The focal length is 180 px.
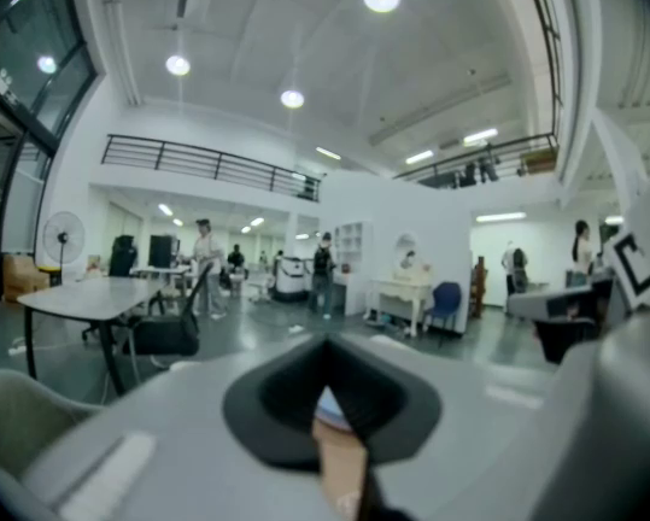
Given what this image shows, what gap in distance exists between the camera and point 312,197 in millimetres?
5635

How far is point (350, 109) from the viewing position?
15.906 ft

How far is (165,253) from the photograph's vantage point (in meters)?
2.031

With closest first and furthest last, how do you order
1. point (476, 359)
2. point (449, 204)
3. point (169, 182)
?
point (476, 359) → point (449, 204) → point (169, 182)

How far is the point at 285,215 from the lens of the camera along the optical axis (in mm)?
5004

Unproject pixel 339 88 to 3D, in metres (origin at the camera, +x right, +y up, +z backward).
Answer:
(0.436, 5.025, -4.018)

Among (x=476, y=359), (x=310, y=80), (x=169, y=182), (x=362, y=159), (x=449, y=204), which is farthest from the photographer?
(x=362, y=159)

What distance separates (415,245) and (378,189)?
1453 mm

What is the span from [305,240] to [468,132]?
7744mm

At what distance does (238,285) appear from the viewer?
14.089ft

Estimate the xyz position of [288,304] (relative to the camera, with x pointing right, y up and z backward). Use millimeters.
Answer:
(-776, -957, -3848)

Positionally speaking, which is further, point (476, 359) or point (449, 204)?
point (449, 204)

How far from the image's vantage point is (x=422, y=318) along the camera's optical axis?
2.351m

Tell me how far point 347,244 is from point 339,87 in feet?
15.388

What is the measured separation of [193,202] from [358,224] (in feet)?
13.269

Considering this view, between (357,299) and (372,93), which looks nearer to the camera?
(357,299)

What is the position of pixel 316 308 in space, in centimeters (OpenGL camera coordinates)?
(-17.1, -97.7, -366.8)

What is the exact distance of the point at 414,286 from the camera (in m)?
2.467

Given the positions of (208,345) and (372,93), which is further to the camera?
(372,93)

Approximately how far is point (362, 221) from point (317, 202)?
2425 millimetres

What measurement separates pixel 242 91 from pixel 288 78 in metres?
1.359

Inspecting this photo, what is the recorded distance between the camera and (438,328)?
2.473 m

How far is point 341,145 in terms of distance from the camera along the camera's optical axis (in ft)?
19.127
